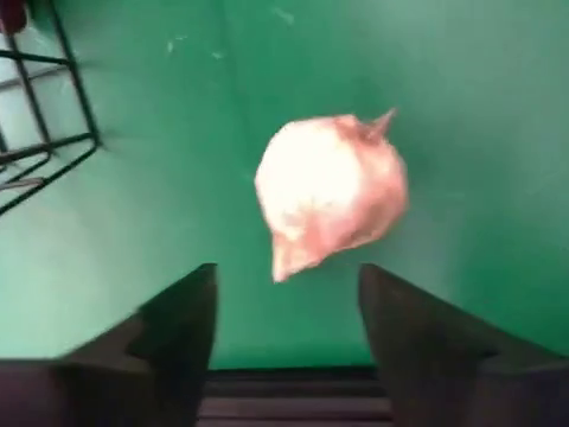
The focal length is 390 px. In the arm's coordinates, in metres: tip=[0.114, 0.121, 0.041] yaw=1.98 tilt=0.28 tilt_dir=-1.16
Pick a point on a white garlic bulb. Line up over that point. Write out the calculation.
White garlic bulb: at (333, 195)
Where the gripper would land: (317, 226)
Offset right in the image ≈ 0.009 m
Offset up in the image ≈ 0.026 m
Image right, in the arm's axes = (cos(yaw), sin(yaw)) = (cos(1.98), sin(1.98)) = (-0.398, 0.917)
Image up, in the arm's axes = (-sin(yaw), cos(yaw)) = (-0.917, -0.398)
Move = offset right * image right + offset up * image up = 0.009 * (-0.398, 0.917) + 0.026 * (-0.917, -0.398) = (-0.027, -0.002) m
New position = tip + move = (0.114, 0.121) + (-0.027, -0.002) = (0.087, 0.119) m
Length of the move = sqrt((-0.027)^2 + (-0.002)^2) = 0.027 m
Lined up to begin with (within 0.02 m)? 0.027 >= 0.02, so no
